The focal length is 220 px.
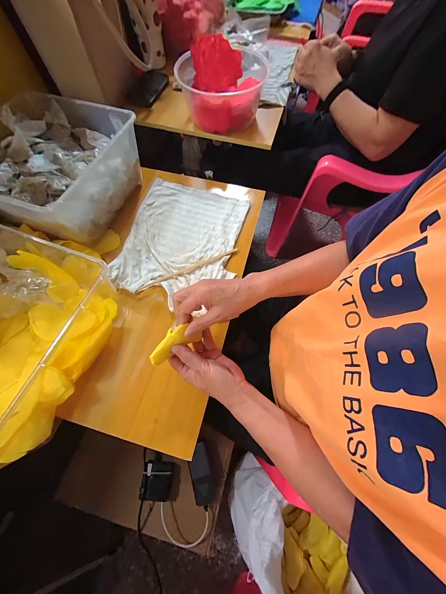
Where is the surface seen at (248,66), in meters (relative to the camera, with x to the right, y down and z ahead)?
(0.085, -0.755, 0.720)

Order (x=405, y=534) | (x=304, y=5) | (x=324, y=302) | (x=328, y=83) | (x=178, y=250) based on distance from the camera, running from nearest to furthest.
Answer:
(x=405, y=534) < (x=324, y=302) < (x=178, y=250) < (x=328, y=83) < (x=304, y=5)

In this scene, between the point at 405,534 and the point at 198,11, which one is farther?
the point at 198,11

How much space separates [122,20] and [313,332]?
0.930m

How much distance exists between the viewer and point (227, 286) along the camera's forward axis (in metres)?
0.319

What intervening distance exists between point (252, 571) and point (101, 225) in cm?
82.2

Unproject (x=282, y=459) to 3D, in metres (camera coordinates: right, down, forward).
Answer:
(0.080, 0.216, 0.294)

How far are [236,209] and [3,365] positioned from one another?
554 millimetres

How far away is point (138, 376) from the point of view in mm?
391

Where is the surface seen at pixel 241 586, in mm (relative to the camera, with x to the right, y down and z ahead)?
(51, 806, 613)

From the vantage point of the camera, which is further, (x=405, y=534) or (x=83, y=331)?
(x=83, y=331)

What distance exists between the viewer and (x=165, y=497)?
1.846 ft

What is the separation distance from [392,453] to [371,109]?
2.362 ft

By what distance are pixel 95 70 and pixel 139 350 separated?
0.721 m

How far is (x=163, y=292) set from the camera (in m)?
0.454

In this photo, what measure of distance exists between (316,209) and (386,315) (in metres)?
0.707

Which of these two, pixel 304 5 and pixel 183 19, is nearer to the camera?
pixel 183 19

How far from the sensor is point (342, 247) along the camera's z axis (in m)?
0.359

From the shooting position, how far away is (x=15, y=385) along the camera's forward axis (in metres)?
0.355

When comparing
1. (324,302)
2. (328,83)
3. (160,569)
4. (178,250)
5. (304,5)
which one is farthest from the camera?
(304,5)

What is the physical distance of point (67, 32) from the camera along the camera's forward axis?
0.499m

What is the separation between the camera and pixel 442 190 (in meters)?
0.189

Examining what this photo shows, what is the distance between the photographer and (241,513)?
560mm
